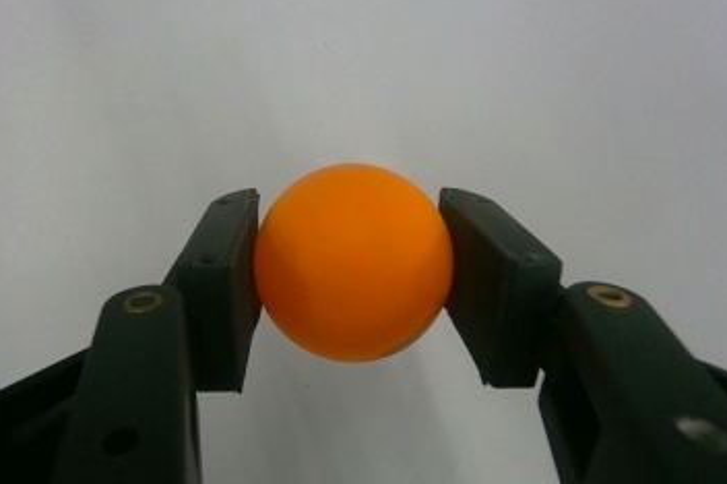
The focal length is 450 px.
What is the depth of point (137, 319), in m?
0.07
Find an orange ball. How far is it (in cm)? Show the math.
Location: (352, 249)
Edges: (283, 193), (422, 332)
Size in the image = √((422 - 283)² + (332 - 193)²) = 197 px
Actual size ≈ 4.1 cm
Depth = focal length × actual size / size in the image = 450 × 4.1 / 197 = 9.4 cm
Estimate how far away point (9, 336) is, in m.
0.19
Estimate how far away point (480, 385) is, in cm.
16.7
